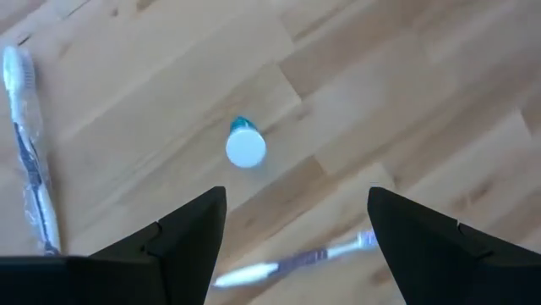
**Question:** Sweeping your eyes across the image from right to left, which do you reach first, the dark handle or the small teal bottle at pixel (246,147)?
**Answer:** the small teal bottle

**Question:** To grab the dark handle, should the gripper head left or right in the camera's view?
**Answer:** left

